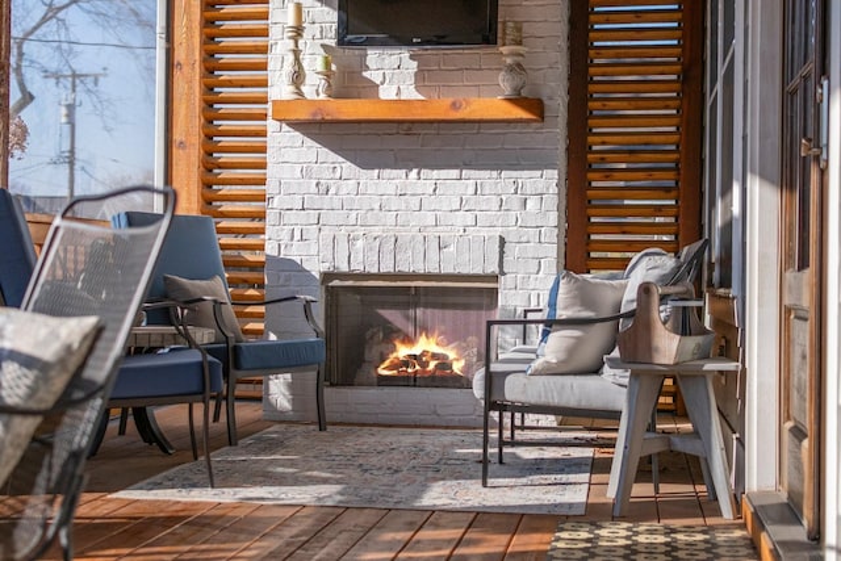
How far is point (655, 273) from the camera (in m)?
4.28
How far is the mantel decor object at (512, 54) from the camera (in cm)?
581.6
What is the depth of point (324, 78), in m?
6.04
